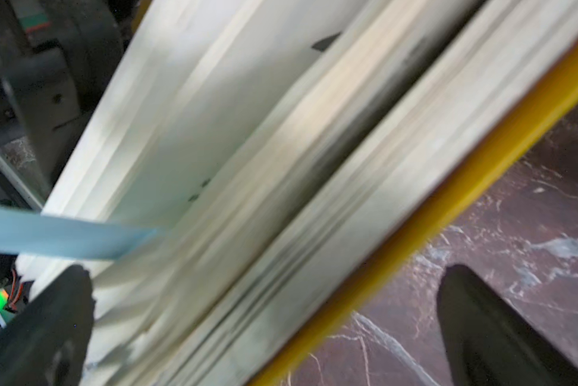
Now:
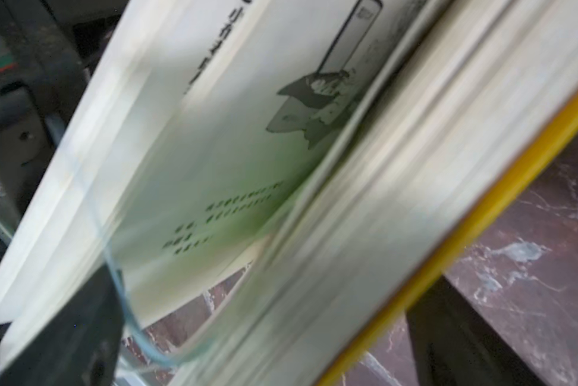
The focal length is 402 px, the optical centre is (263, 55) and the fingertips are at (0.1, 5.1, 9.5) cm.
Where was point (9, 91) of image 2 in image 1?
[43, 50]
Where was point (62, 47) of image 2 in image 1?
[97, 9]
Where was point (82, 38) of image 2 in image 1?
[122, 2]
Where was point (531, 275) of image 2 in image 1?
[574, 272]
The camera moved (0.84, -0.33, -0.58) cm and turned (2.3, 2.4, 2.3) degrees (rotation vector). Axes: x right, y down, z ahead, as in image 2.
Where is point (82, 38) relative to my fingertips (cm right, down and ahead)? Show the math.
In image 1: (122, 2)
Lens distortion: small
Without the rotation = (122, 2) rotated by (-2.3, -2.4, -2.3) degrees = (102, 24)
Disparity in x = 102 - 82 = 20 px
Pixels from centre = 102 - 263 = -161 px
Depth = (focal length × move right - pixels from centre × move ahead) / disparity = (402 × 0.84 - (-161) × (-0.58)) / 20 = (337.68 - 93.38) / 20 = 244.3 / 20 = 12.2 cm
Right of the camera = (x - centre x) × depth / focal length = (82 - 263) × 12.2 / 402 = -5.5 cm
Down from the camera = (y - centre y) × depth / focal length = (38 - 55) × 12.2 / 402 = -0.5 cm
From the fingertips = (right, down, depth) - fingertips = (-5.5, -0.5, 12.2) - (0.1, 5.1, 9.5) = (-5.6, -5.6, 2.7) cm
If I closed now, would that point be between the fingertips? no
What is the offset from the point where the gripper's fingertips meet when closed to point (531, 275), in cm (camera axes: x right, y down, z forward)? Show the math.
In image 1: (574, 272)
Lens distortion: small
Without the rotation = (574, 272) rotated by (-2.3, -2.4, -2.3) degrees = (563, 274)
Disparity in x = 563 - 531 = 32 px
Pixels from centre = 563 - 263 = 300 px
Depth = (focal length × move right - pixels from centre × move ahead) / disparity = (402 × 0.84 - 300 × (-0.58)) / 32 = (337.68 - (-174)) / 32 = 511.68 / 32 = 16.0 cm
Right of the camera ≈ 10.7 cm
Down from the camera ≈ 8.2 cm
From the fingertips = (right, down, depth) - fingertips = (10.7, 8.2, 16.0) - (0.1, 5.1, 9.5) = (10.6, 3.1, 6.5) cm
If I closed now, would that point be between the fingertips? no
